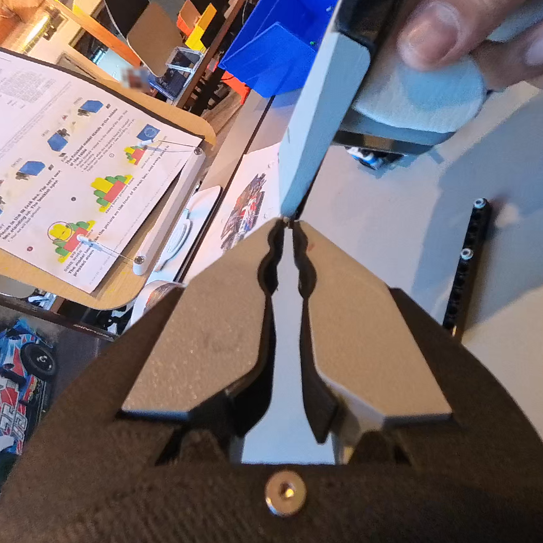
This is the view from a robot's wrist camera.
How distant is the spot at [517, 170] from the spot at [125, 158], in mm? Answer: roughly 506 millimetres
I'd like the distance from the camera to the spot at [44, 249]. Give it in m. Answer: roughly 0.468 metres
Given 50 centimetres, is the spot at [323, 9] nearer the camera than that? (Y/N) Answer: N
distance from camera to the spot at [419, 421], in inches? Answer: roughly 2.5 inches
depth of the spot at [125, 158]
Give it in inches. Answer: roughly 20.4 inches
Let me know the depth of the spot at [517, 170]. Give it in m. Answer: roughly 0.181 metres
